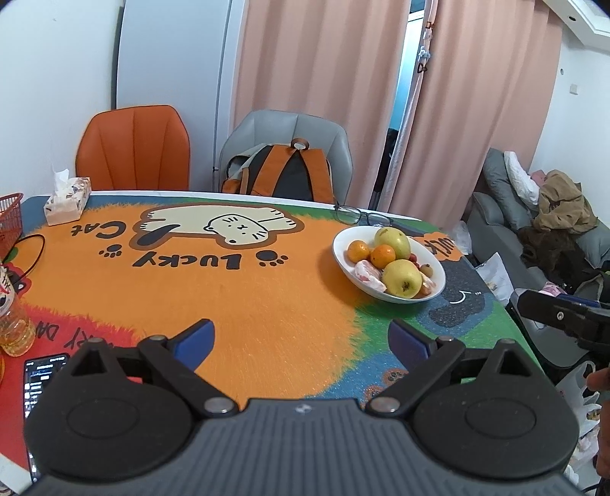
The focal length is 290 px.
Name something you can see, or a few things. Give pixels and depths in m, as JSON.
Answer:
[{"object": "white bowl", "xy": [438, 269], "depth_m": 0.468}]

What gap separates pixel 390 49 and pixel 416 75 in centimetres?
22.7

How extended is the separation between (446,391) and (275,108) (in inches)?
66.00

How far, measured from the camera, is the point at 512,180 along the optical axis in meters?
1.71

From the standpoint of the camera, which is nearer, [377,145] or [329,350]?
[329,350]

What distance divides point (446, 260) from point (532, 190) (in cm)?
178.8

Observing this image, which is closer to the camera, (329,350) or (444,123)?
(329,350)

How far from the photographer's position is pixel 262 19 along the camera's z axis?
115.7cm

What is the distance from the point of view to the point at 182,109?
3.281 feet

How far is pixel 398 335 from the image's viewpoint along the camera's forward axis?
0.13 meters

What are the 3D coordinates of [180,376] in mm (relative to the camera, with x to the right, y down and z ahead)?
(-34, 34, 70)

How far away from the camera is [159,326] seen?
12.59 inches

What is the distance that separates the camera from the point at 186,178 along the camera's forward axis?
1035 mm

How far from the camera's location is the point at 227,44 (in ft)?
2.90

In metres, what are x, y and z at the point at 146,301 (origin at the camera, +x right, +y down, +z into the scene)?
(-0.215, 0.065, 0.346)

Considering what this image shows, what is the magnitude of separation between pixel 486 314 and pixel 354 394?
324 millimetres

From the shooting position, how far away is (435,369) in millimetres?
73

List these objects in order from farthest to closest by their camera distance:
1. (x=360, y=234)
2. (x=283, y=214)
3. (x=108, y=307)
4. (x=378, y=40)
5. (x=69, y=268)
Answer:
(x=378, y=40) → (x=283, y=214) → (x=360, y=234) → (x=69, y=268) → (x=108, y=307)
